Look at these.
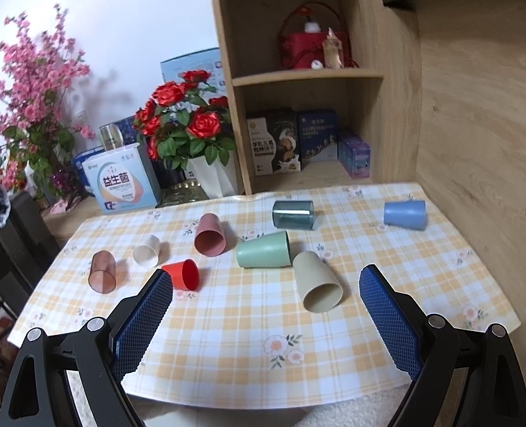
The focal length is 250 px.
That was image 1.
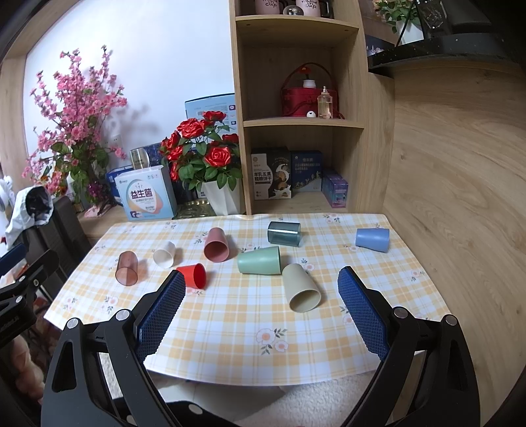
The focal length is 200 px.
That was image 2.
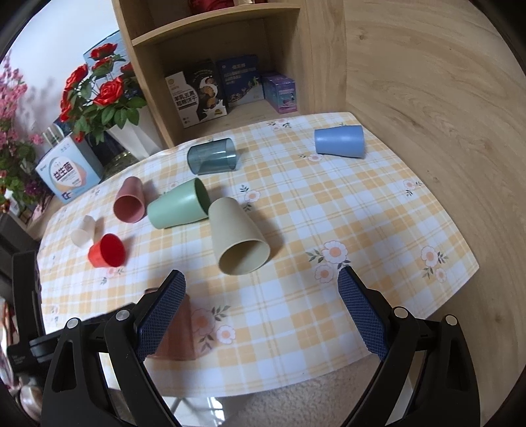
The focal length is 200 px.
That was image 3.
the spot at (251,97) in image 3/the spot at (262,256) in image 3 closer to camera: spot at (262,256) in image 3
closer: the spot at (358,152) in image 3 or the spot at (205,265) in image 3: spot at (205,265) in image 3
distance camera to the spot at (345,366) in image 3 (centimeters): 18.4
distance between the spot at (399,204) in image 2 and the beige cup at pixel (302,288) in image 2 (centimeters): 50.5
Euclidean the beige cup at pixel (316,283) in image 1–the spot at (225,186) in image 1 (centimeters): 46.5
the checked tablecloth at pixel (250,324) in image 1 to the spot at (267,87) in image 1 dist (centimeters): 83.2
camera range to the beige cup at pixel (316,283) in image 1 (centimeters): 38.1
